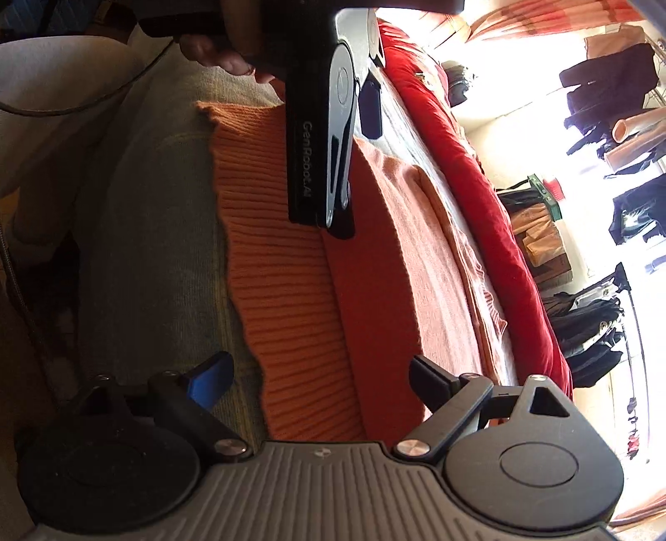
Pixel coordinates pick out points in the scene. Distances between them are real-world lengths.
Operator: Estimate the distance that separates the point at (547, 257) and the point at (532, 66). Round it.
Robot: It's about 156 centimetres.
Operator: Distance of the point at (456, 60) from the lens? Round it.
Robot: About 147 centimetres from the camera.
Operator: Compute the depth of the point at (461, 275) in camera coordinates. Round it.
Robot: It's about 45 centimetres away.
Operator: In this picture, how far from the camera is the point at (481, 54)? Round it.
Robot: Its depth is about 142 centimetres.
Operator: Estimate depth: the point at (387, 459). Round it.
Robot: 5 centimetres.
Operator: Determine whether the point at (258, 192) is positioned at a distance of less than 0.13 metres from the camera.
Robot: No.
